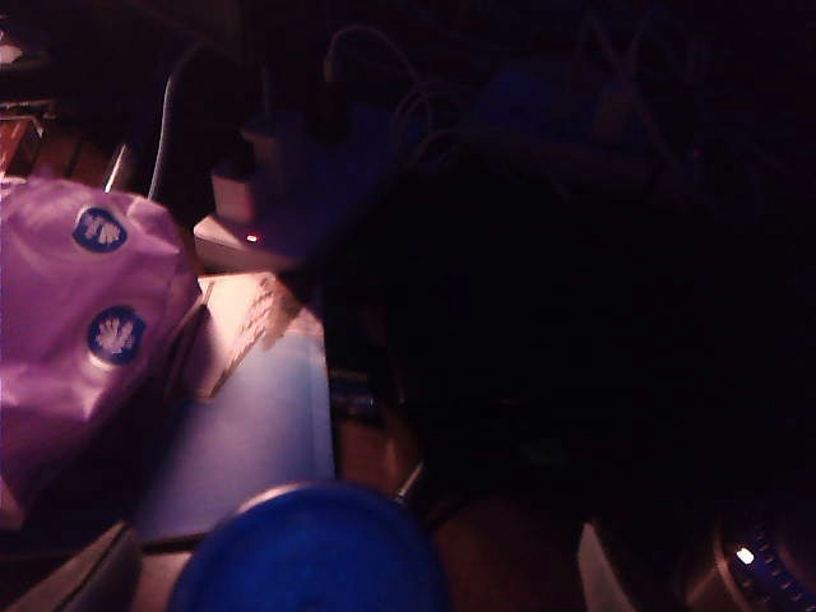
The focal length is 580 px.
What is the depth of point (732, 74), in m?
0.495
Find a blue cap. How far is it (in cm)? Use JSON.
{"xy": [307, 561], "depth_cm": 9.0}
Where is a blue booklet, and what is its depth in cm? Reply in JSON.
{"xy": [249, 427], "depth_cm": 26.9}
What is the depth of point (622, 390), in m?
0.318
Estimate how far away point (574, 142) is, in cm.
48.2
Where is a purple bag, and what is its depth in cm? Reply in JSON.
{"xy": [77, 346], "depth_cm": 22.9}
